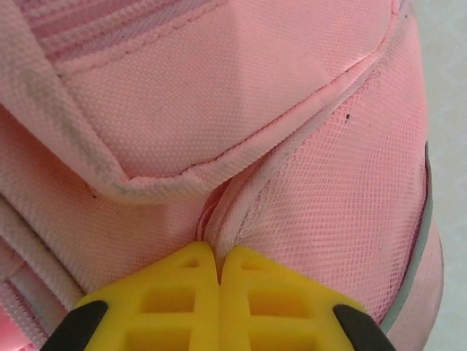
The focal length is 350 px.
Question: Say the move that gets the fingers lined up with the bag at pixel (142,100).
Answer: left 15mm; up 50mm

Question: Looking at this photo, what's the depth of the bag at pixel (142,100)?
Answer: about 66mm

